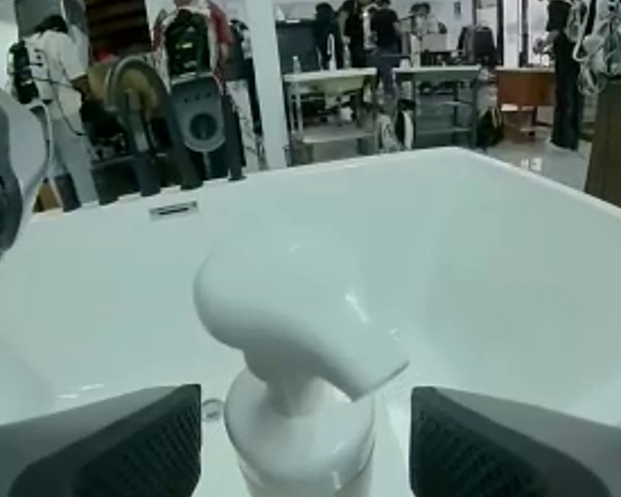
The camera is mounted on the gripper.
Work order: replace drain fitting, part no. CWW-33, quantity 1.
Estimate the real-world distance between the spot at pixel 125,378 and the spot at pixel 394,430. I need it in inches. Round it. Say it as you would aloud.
Twenty-seven inches.

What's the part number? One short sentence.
The part number is CWW-33.

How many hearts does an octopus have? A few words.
It has three hearts.

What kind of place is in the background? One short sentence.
It looks like a busy indoor workspace with tables and people.

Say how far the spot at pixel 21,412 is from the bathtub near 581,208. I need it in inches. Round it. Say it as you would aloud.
Fifty-one inches.

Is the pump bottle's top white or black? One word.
White

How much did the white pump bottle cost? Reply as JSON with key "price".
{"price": "can't tell from the photo"}

